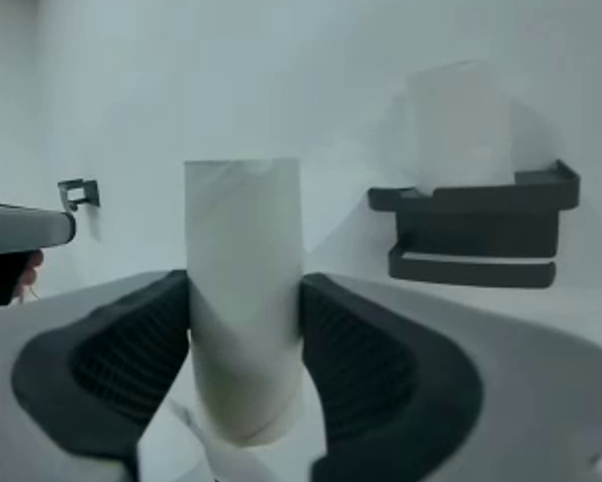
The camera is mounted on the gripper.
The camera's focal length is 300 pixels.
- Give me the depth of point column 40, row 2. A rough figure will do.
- about 1.03 meters
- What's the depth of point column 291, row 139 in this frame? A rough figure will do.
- about 0.39 meters
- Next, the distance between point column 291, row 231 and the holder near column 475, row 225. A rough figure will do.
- about 0.26 meters
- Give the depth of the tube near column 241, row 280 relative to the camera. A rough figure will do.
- about 0.10 meters
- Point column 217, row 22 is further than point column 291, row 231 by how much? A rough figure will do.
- about 0.28 meters
